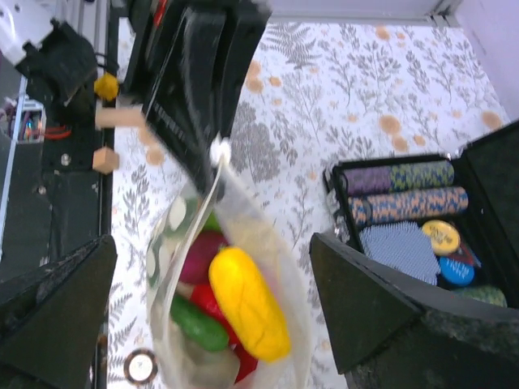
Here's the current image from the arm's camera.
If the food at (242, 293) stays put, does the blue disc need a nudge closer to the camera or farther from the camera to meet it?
closer
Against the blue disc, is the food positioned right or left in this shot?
left
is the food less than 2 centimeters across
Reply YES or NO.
NO
